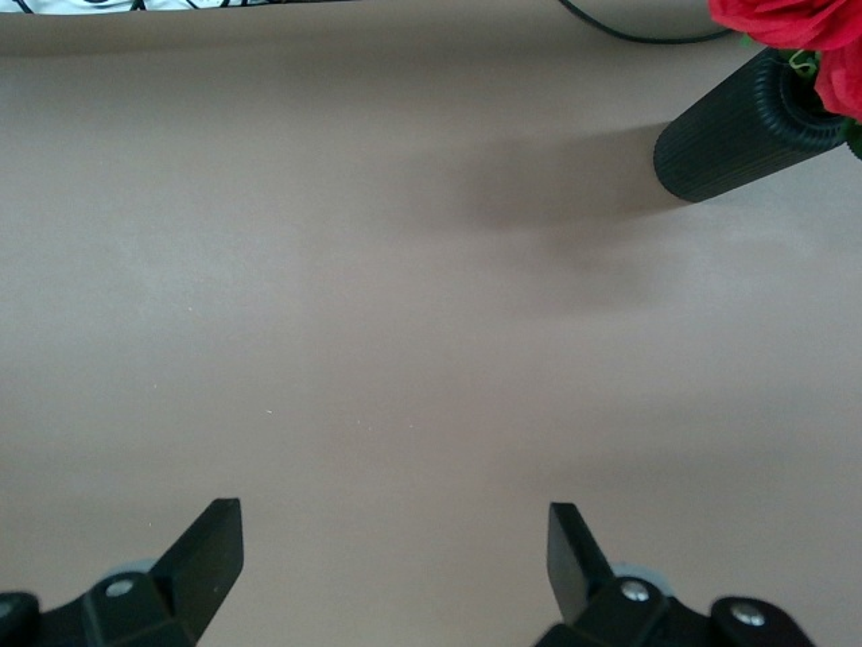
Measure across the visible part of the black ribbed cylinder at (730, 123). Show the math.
Actual size ≈ 8.8 cm
Opposite edges: (708, 95), (770, 173)
Size in the image = sqrt((770 - 708)^2 + (173 - 95)^2) = 100 px
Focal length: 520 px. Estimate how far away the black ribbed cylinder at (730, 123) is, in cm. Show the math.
Depth = focal length * actual size / size in the image = 520 * 8.8 / 100 = 45.8 cm
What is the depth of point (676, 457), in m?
0.587
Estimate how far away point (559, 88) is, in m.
0.571
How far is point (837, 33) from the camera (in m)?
0.275
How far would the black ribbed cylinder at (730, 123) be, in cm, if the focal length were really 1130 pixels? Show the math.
Depth = focal length * actual size / size in the image = 1130 * 8.8 / 100 = 99.4 cm
